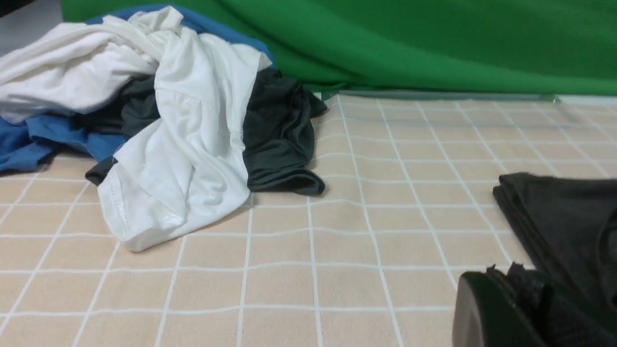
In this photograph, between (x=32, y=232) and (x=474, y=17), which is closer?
(x=32, y=232)

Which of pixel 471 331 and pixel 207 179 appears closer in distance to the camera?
pixel 471 331

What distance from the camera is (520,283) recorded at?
0.348ft

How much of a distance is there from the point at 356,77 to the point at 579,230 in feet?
1.107

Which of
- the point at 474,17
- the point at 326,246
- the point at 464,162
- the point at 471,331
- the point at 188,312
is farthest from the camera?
the point at 474,17

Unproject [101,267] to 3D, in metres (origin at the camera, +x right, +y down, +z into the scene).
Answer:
(-0.142, 0.064, 0.347)

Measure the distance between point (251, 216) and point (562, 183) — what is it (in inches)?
10.28

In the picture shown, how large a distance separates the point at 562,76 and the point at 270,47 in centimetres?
37.0

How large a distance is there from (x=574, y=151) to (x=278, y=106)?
30.3cm

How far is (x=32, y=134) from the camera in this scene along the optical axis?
0.467 metres

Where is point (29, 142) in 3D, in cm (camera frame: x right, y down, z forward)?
(-26.7, -3.0, 48.8)

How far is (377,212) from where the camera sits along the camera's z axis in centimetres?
41.1

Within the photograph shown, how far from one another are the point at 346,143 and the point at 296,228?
0.487 ft

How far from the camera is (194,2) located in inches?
24.04

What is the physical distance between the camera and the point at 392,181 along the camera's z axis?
0.454 metres

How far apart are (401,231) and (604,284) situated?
5.40 inches

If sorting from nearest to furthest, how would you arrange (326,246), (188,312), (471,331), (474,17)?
(471,331), (188,312), (326,246), (474,17)

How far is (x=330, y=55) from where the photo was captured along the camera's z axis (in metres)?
0.623

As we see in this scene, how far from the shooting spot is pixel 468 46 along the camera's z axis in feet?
2.065

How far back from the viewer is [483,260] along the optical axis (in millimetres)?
363

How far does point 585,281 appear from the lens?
0.334m

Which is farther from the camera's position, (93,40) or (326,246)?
(93,40)

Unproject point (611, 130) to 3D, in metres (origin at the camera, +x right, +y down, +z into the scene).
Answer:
(0.331, -0.047, 0.559)
